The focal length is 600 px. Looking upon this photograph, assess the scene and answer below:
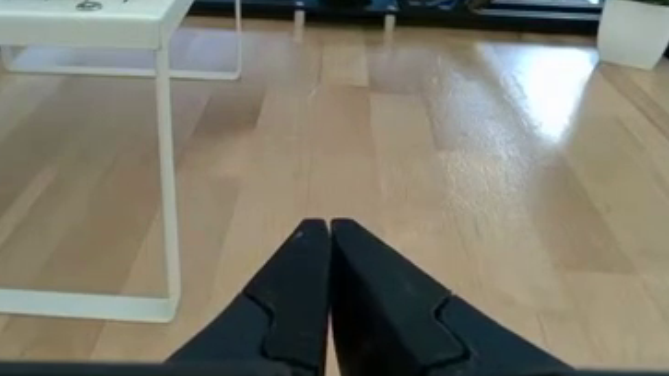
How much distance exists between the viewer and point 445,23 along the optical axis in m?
0.723

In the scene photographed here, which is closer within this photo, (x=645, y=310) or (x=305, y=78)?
(x=645, y=310)

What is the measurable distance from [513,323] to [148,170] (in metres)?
0.250

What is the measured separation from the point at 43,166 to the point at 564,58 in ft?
1.744

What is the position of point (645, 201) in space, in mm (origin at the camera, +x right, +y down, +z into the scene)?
(207, 8, 425)

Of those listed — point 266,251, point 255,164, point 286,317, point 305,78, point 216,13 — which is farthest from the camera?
point 216,13

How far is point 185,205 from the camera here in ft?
1.231

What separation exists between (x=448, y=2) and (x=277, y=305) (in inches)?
28.32

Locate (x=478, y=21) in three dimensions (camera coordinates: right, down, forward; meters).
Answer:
(0.170, -0.200, 0.723)

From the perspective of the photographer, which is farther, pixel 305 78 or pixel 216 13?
pixel 216 13

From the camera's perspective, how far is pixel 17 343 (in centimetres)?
27.2

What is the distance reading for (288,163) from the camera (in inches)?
16.91

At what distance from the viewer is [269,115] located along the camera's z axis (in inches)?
19.32

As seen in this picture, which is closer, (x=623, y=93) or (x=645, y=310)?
(x=645, y=310)

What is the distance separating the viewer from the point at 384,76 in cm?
57.8

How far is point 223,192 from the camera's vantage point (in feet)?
1.282

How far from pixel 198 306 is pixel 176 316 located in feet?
0.040

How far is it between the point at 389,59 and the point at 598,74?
209mm

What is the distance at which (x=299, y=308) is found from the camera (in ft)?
0.235

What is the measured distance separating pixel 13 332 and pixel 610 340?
0.953ft

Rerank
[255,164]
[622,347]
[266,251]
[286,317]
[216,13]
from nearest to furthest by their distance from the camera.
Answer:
[286,317], [622,347], [266,251], [255,164], [216,13]

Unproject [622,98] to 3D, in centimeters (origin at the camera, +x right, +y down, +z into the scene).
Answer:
(26.1, -8.3, 57.2)

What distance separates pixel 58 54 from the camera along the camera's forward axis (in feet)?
1.877
